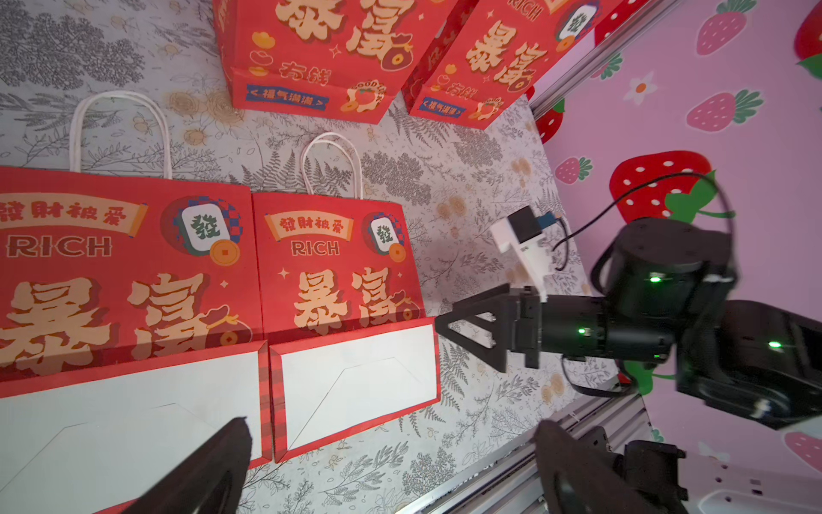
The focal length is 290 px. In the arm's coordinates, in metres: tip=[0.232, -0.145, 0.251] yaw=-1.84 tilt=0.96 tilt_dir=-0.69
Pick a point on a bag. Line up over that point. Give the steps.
Bag: pixel (315, 58)
Going straight down, the gripper lands at: (283, 403)
Gap right in the image ~ -0.028 m (as if seen from straight overhead; perspective puts the point's pixel right of the landing spot)
Gap up in the image ~ 0.331 m
Image right, in the arm's axes = (cos(yaw), sin(yaw)) = (cos(-1.84), sin(-1.84)) = (-0.266, -0.964)
Image up, in the arm's axes = (-sin(yaw), cos(yaw)) = (0.964, -0.266)
Move = gap right * image right + gap up * image up = -0.028 * (-0.266, -0.964) + 0.331 * (0.964, -0.266) = (0.327, -0.061) m
Target = tip + move = (0.232, -0.145) + (0.327, -0.061) = (0.559, -0.206) m
Length of the move = sqrt(0.327**2 + (-0.061)**2) = 0.333 m
Lined up before the move (within 0.02 m)? 0.333 >= 0.02, so no
